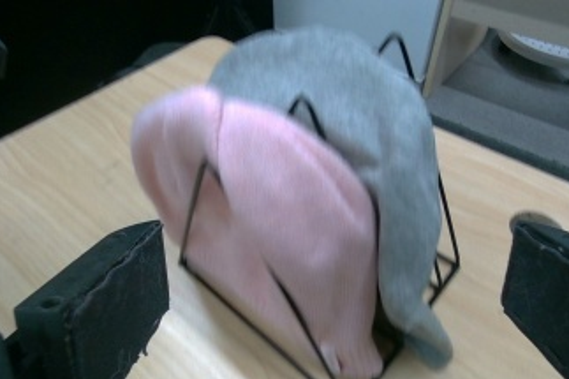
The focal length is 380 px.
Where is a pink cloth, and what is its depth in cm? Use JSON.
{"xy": [286, 221], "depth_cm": 17.1}
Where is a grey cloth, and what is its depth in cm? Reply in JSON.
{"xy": [314, 62], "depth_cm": 22.0}
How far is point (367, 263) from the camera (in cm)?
19.4
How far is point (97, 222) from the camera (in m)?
0.377
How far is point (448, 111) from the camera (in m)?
1.441
